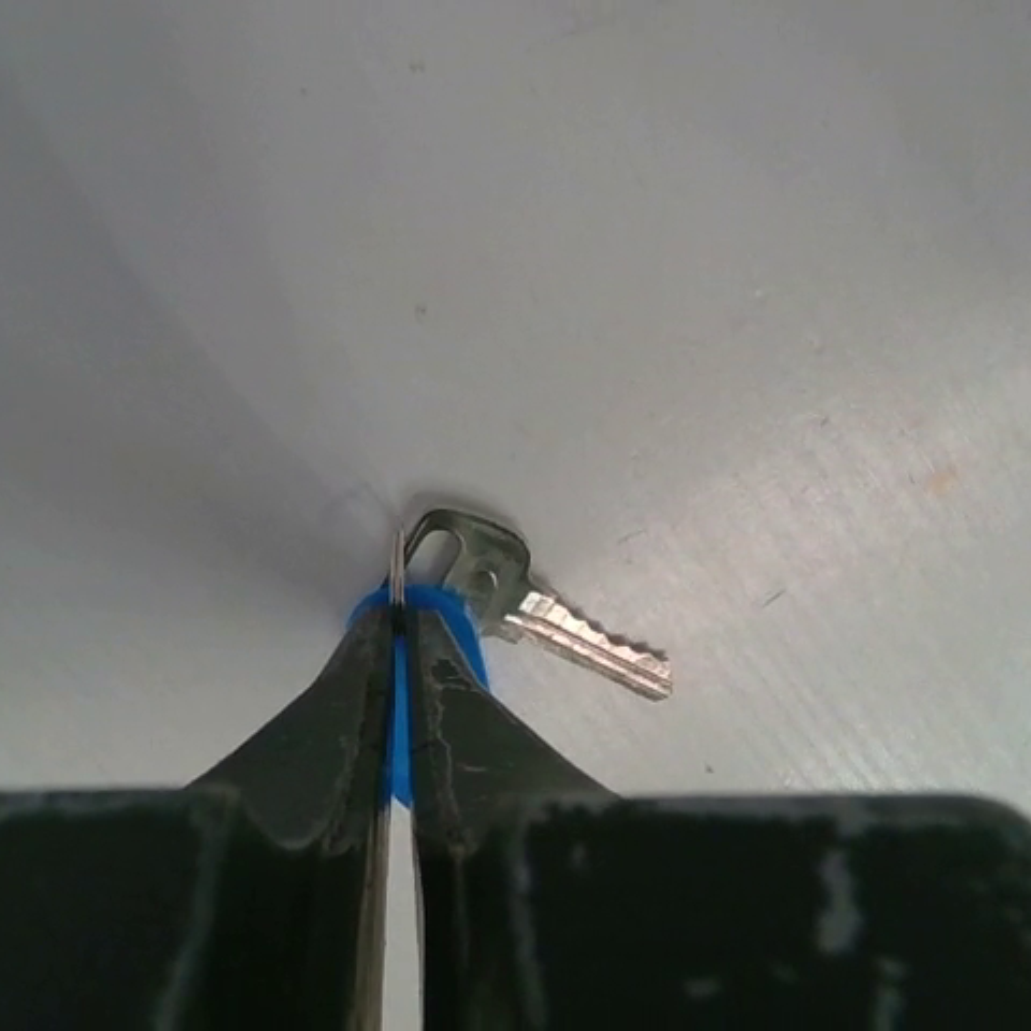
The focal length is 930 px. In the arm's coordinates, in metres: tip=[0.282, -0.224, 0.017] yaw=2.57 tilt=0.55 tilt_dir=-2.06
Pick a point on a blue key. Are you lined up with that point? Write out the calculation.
Blue key: at (529, 604)
Spot straight below the gripper: (400, 613)
Gap right in the image ≈ 0.021 m
Gap up in the image ≈ 0.002 m
Image right, in the arm's axes = (cos(yaw), sin(yaw)) = (cos(2.57), sin(2.57)) = (-0.841, 0.541)
Image up, in the arm's axes = (-sin(yaw), cos(yaw)) = (-0.541, -0.841)
Move = gap right × image right + gap up × image up = 0.021 × (-0.841, 0.541) + 0.002 × (-0.541, -0.841) = (-0.019, 0.010) m
Target = tip + move = (0.282, -0.224) + (-0.019, 0.010) = (0.263, -0.214) m
Length of the move = √((-0.019)² + 0.010²) = 0.021 m
Lined up (within 0.02 m)? 0.021 ≥ 0.02, so no
